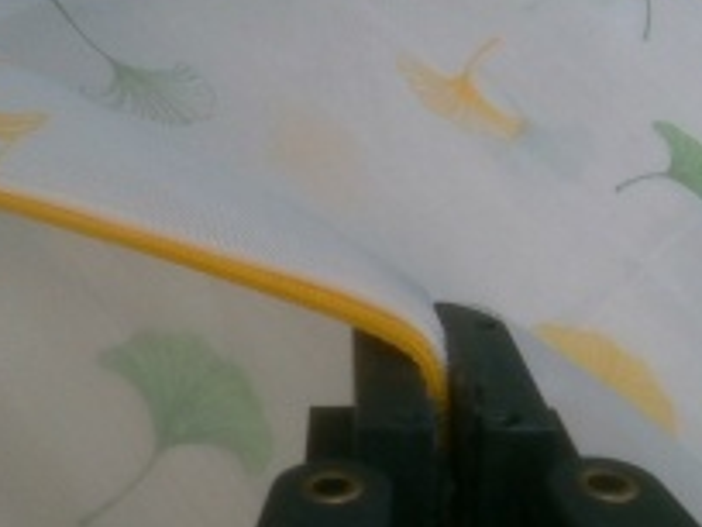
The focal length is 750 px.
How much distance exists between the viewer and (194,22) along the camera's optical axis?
289 mm

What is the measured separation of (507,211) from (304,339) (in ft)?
0.315

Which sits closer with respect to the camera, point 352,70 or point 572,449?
point 572,449

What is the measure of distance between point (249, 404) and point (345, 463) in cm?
14.6

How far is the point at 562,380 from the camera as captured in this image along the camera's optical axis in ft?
0.805

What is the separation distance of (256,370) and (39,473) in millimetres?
65

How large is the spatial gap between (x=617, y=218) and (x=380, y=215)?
0.096 meters

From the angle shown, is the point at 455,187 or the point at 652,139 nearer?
the point at 455,187

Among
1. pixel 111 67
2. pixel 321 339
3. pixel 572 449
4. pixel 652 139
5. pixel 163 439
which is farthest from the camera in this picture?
pixel 652 139

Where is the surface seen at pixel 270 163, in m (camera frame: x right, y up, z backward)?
(-0.028, 0.034, -0.263)

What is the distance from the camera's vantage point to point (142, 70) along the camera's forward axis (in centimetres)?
27.1

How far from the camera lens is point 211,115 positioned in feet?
0.878

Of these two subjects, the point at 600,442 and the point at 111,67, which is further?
the point at 111,67

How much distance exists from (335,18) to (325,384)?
0.523 feet

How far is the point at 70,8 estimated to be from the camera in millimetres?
278

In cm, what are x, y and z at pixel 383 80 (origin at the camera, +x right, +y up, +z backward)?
(1.3, 7.1, -29.7)

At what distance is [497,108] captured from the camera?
0.998 feet

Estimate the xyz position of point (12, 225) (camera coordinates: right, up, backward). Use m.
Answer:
(-0.102, 0.011, -0.226)

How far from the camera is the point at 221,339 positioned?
0.223 metres

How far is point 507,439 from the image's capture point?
0.245ft

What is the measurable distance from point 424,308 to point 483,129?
204mm

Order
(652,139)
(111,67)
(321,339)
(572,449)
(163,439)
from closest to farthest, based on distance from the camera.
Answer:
(572,449)
(163,439)
(321,339)
(111,67)
(652,139)

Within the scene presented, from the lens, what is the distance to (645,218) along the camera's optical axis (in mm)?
293
